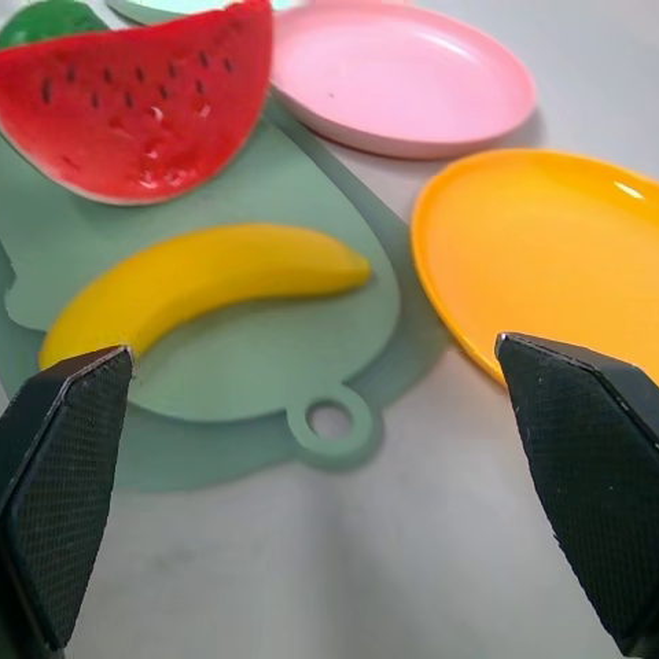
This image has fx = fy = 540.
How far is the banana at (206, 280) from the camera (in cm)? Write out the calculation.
Physical span ~ 12.8 cm
Endpoints: (48, 331), (336, 239)
Apparent span = sqrt((336 - 48)**2 + (331 - 239)**2) = 302 px
Depth = focal length * physical span / apparent span = 540 * 12.8 / 302 = 22.9 cm
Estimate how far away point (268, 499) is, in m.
0.192
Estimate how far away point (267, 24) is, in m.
0.288
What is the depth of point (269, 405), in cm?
21.5
